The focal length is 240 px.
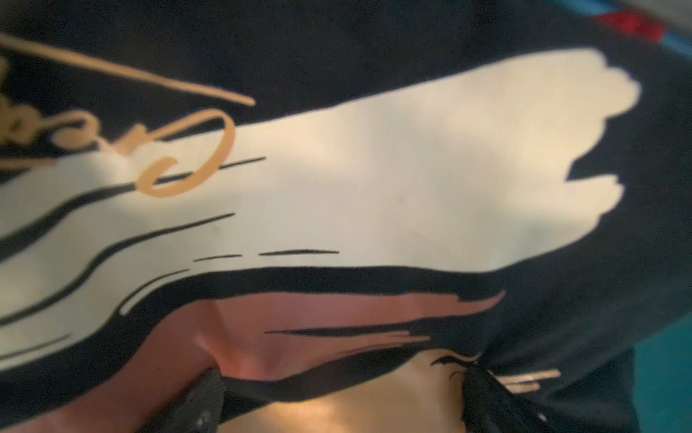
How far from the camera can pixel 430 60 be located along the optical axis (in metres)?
0.062

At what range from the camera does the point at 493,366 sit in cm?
10.0

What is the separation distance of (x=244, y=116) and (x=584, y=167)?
93 millimetres

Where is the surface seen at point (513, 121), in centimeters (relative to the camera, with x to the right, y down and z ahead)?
(4.4, -2.4, 6.2)

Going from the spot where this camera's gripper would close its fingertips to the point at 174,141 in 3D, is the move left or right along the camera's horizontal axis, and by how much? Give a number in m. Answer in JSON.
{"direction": "left", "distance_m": 0.049}

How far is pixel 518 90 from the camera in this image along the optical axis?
0.201 feet

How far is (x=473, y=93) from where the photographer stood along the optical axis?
62 millimetres

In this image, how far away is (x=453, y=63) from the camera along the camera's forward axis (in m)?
0.061

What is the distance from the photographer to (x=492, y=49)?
0.060 m

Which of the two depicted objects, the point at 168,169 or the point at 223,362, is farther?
the point at 223,362

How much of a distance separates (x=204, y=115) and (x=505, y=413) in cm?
11.6

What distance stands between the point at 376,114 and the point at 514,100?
3.5 cm

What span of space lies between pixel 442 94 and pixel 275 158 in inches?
1.95

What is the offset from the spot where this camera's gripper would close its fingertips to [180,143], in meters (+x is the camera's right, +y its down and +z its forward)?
(-0.047, -0.073, -0.023)

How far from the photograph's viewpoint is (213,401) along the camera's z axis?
85 millimetres

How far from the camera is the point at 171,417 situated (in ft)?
0.218

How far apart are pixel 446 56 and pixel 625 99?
4.5cm

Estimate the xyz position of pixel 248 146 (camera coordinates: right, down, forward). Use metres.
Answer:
(-0.028, -0.021, 0.072)

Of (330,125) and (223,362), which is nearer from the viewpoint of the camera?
(330,125)

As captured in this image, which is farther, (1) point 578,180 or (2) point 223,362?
(2) point 223,362

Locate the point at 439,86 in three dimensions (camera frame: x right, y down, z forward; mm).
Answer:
(25, -33, 63)

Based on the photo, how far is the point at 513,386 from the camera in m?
0.101

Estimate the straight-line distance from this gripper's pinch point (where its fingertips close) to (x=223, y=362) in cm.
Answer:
4.8
